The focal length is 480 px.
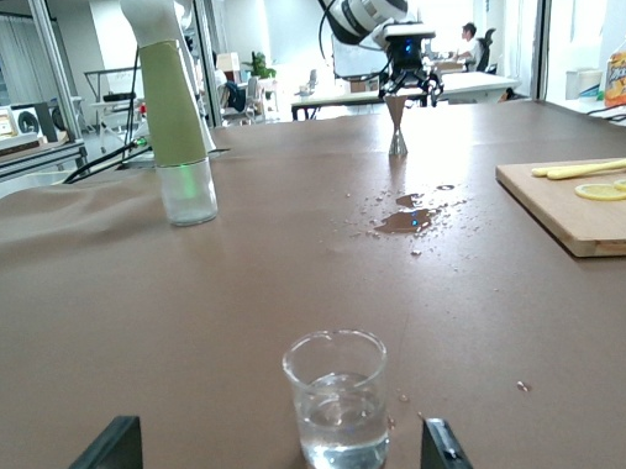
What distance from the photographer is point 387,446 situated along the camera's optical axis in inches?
9.40

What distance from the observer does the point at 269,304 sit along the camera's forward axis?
41.0 cm

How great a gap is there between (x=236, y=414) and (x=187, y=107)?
1.497 feet

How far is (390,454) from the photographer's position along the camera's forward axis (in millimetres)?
239

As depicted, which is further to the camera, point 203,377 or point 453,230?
point 453,230

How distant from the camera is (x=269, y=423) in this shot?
0.884 feet

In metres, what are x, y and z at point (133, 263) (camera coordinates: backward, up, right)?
(-0.540, -0.033, -0.202)

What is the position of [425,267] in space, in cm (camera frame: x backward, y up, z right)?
(-45.1, -3.1, 10.6)

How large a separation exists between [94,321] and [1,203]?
585 millimetres

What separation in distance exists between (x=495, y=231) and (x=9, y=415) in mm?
466

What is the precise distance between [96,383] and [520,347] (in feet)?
0.95

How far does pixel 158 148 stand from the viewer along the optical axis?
2.078 feet

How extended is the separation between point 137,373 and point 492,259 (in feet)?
1.06

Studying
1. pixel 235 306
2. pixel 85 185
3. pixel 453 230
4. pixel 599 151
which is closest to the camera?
pixel 235 306

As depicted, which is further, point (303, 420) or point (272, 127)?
point (272, 127)

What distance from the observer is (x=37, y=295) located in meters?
0.48

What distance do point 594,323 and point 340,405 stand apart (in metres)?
0.22

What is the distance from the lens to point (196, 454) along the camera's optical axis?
25.2cm

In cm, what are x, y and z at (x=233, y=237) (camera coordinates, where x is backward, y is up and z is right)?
(-59.1, -0.4, -9.7)

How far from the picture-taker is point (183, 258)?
1.765 ft

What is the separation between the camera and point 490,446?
0.773 ft

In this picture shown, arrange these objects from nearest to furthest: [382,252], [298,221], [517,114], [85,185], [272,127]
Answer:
[382,252] < [298,221] < [85,185] < [517,114] < [272,127]

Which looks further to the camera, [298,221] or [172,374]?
[298,221]
